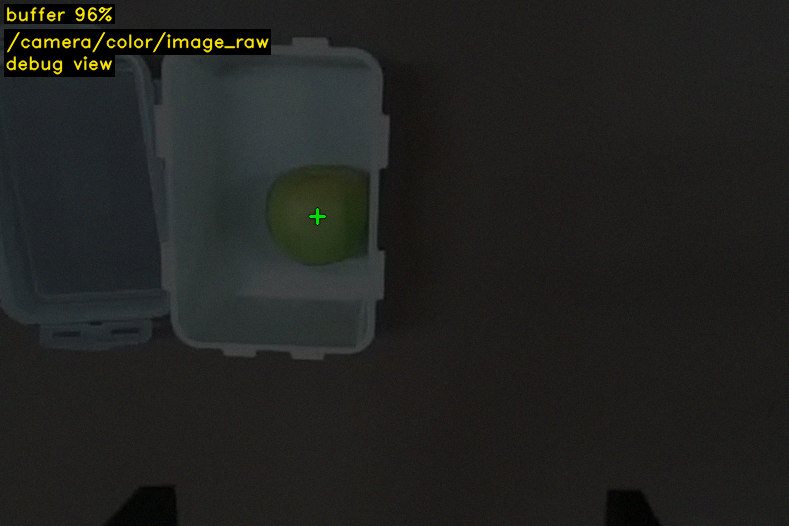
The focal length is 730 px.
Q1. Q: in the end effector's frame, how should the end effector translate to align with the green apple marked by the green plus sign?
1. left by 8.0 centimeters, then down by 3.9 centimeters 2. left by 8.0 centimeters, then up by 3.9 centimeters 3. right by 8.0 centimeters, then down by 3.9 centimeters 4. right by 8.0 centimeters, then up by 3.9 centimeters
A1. 2.

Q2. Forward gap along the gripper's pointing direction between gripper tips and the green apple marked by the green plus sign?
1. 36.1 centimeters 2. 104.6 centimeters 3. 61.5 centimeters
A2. 1.

